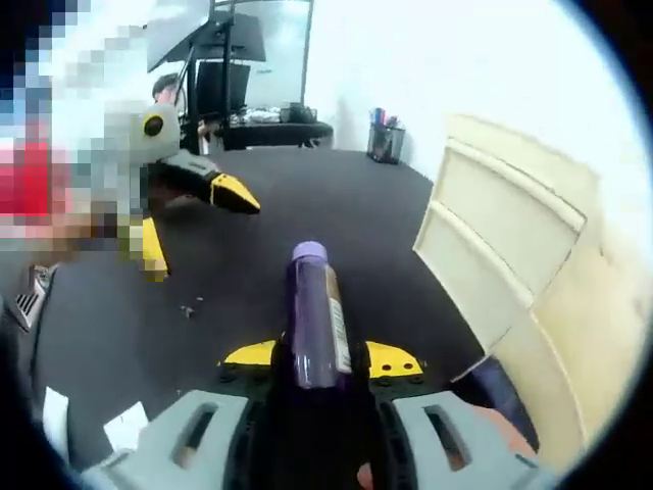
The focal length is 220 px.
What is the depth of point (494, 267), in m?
0.116
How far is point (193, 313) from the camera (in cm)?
12.8
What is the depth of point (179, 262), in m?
0.167
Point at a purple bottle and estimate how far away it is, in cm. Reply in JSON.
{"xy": [316, 327], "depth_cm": 9.9}
